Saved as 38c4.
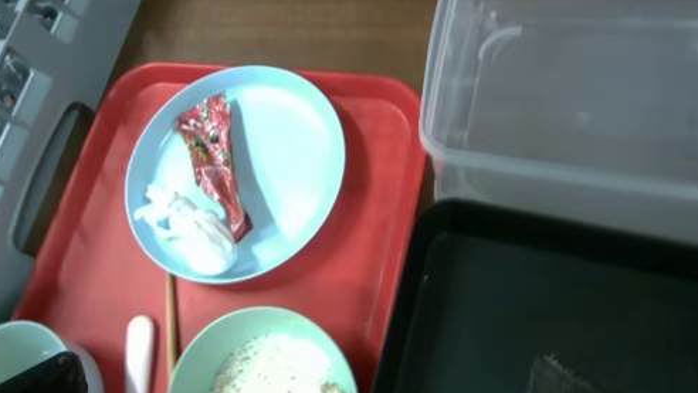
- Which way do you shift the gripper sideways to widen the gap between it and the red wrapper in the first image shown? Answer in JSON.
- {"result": "right"}
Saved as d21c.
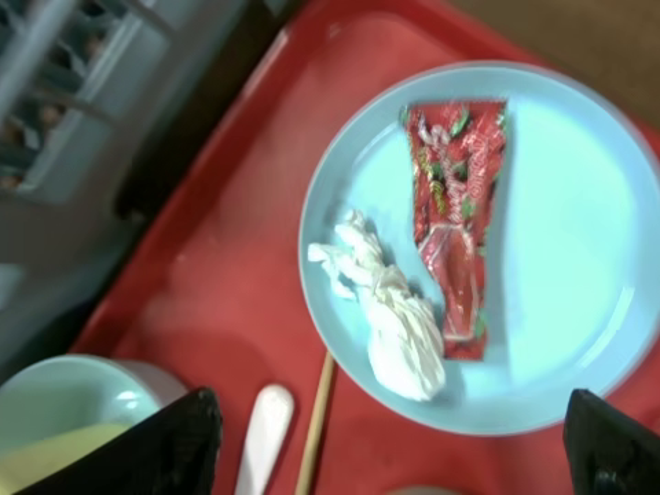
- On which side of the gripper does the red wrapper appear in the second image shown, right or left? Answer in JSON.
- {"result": "right"}
